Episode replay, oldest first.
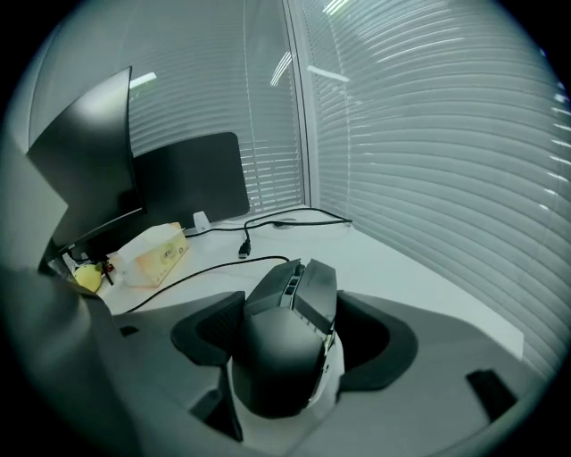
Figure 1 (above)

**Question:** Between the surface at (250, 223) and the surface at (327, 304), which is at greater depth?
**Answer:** The surface at (250, 223).

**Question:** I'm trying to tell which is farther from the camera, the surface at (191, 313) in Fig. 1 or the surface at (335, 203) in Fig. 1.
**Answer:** The surface at (335, 203) in Fig. 1.

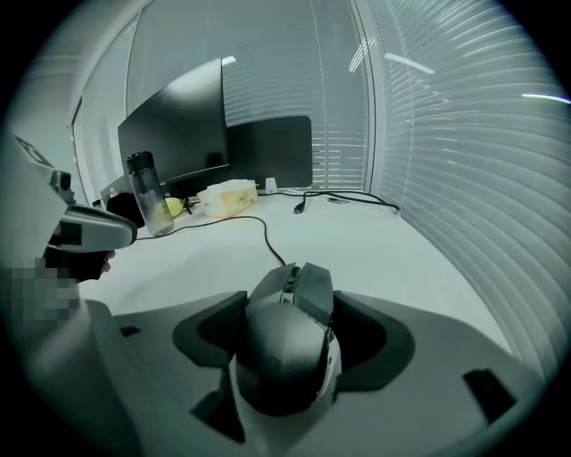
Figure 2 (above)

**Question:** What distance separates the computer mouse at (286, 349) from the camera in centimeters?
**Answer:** 6.5 cm.

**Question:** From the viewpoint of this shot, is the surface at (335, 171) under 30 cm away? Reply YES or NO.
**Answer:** NO.

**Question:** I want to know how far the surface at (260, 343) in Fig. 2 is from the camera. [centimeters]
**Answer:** 7.1 cm.

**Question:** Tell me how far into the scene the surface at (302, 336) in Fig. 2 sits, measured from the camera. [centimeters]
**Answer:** 7.0 cm.

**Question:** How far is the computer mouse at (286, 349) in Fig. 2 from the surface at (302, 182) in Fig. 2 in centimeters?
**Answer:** 45.3 cm.

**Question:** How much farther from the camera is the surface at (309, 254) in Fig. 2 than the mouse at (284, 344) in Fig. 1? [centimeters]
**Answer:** 12.6 cm.

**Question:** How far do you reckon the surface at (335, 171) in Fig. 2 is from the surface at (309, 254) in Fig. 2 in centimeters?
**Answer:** 40.2 cm.

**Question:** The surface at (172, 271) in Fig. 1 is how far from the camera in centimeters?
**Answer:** 20.2 cm.

